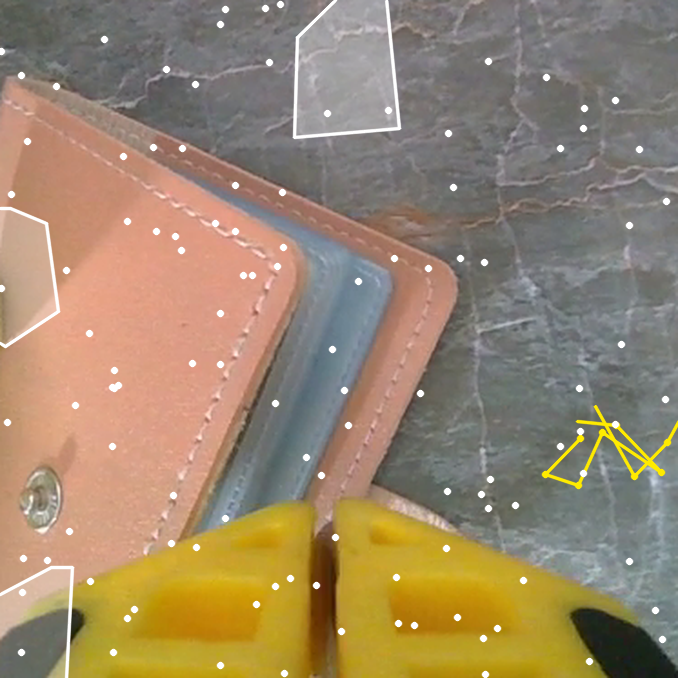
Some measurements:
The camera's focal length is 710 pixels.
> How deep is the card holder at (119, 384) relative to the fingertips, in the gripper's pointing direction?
1.3 cm
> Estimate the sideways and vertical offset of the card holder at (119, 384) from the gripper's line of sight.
left by 2.9 cm, up by 1.5 cm
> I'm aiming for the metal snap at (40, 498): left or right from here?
left
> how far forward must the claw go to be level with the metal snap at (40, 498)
1.2 cm
